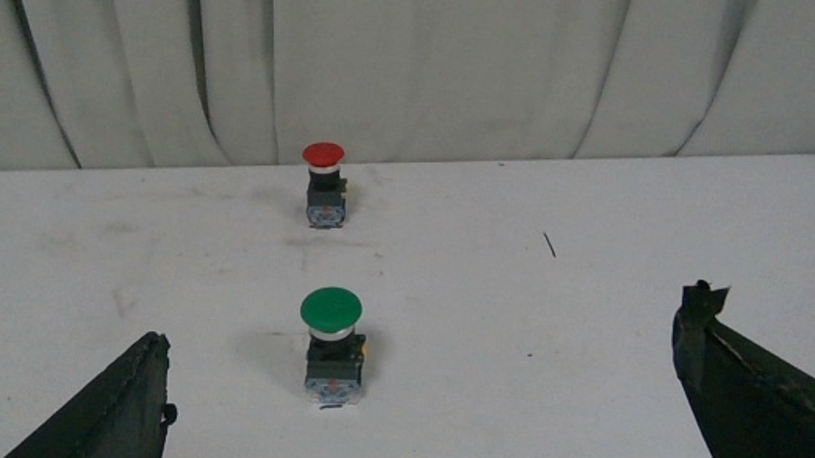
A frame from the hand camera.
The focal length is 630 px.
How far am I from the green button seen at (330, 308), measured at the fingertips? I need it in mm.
Roughly 289 millimetres.
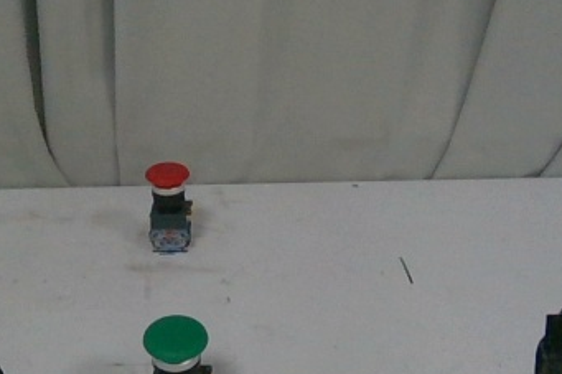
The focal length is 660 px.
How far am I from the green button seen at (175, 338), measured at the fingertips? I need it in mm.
Roughly 288 millimetres.
